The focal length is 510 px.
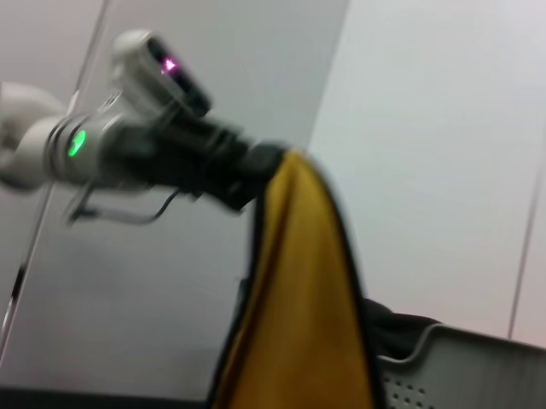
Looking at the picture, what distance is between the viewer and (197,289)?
77.3 centimetres

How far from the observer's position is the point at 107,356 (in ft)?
2.253

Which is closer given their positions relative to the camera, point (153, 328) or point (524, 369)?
point (524, 369)

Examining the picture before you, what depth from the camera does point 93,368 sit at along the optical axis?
26.57 inches

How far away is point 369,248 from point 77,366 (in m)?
0.423

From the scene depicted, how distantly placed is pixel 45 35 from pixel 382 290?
540mm

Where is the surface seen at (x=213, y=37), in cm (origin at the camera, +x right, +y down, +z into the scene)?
(-9.5, -24.6, 75.9)

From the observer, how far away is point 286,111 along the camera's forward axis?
33.84 inches

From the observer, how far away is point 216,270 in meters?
0.795

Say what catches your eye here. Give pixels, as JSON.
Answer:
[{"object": "towel", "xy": [298, 298]}]

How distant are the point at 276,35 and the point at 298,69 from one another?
0.221 ft

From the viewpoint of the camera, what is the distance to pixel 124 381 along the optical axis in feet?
2.307

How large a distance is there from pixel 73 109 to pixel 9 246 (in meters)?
0.180

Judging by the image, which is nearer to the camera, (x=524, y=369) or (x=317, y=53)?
(x=524, y=369)

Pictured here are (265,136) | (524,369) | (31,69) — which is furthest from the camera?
(265,136)

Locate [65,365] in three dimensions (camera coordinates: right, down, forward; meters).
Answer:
(-0.265, 0.198, 0.649)

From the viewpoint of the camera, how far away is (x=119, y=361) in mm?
698

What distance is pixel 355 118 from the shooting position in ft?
2.747
